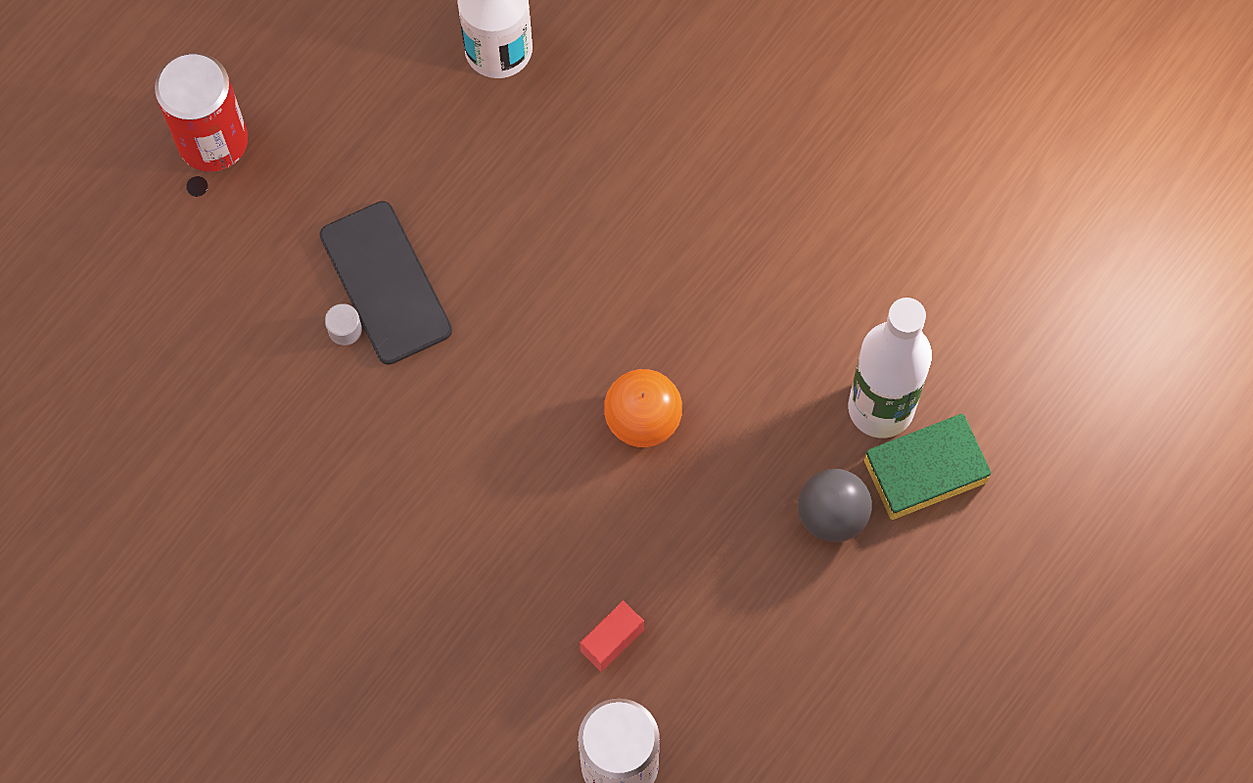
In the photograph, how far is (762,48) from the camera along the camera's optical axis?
237.7 cm

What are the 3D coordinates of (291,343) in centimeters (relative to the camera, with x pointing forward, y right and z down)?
(228.3, -30.4, -4.4)

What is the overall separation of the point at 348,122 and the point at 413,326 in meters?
0.218

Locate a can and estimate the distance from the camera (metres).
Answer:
(619, 743), 2.038 metres

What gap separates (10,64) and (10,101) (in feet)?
0.127

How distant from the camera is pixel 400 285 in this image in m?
2.292

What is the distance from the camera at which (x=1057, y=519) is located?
2.225 m

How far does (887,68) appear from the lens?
237.0cm

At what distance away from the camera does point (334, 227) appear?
2311mm

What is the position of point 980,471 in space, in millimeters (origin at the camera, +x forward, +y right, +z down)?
(2210, 311, 70)

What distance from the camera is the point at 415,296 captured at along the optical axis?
7.507 feet

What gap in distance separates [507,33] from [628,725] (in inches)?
25.79

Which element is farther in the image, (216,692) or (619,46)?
(619,46)

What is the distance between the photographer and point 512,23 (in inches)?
89.72

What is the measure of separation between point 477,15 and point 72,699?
0.703 m

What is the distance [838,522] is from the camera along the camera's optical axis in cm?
216.7
